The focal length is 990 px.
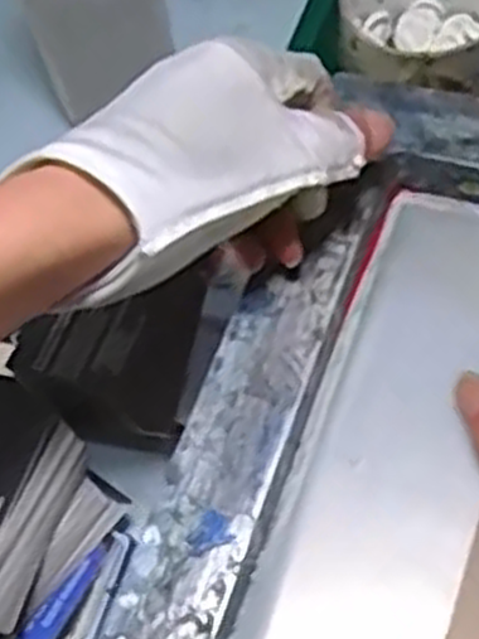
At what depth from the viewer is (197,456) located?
363 mm

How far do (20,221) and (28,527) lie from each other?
155 millimetres

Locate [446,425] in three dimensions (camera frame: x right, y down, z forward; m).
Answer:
(0.083, 0.043, 0.392)

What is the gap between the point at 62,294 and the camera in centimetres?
33.2

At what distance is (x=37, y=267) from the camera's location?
0.310 m

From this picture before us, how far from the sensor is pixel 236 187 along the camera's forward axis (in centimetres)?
33.6

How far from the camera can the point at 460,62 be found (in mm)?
460

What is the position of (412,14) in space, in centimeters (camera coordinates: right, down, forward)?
(9.2, -16.0, 52.6)

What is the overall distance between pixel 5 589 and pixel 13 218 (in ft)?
0.565

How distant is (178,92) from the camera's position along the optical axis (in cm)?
35.1

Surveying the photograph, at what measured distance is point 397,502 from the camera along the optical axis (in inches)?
14.87

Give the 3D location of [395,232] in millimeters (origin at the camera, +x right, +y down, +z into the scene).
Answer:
(68, -38, 434)

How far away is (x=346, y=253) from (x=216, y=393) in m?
0.080

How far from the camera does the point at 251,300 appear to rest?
1.312ft

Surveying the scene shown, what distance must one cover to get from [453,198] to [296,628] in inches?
7.83

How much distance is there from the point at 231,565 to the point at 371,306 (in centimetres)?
13.2

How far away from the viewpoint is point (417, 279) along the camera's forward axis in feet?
1.390
